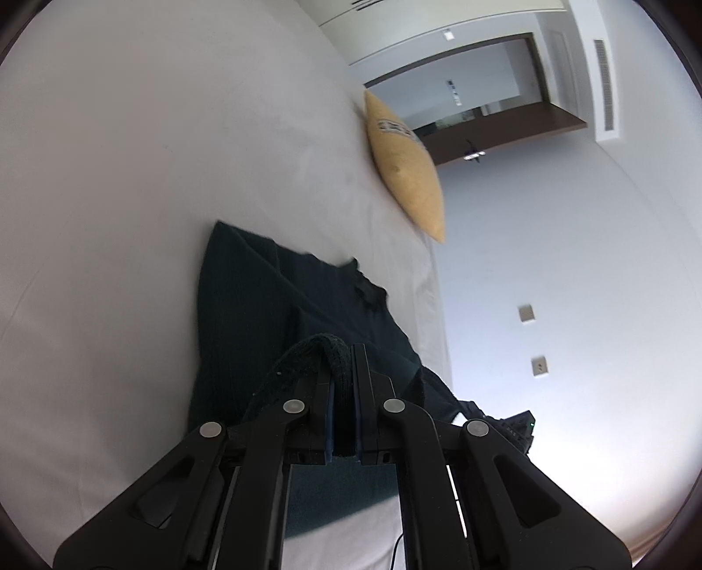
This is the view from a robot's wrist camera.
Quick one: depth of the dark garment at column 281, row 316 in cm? It's roughly 25.5 centimetres from the lens.
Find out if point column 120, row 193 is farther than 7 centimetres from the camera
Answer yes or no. Yes.
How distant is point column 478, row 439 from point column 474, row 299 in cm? Straight line: 182.2 centimetres.
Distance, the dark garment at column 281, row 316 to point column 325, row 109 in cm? ~51.8 centimetres
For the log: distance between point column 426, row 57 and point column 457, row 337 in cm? Roughly 250.0 centimetres in a straight line.
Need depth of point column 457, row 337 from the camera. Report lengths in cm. 163.7 centimetres.
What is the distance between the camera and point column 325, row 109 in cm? It's roughly 53.7 centimetres from the lens.
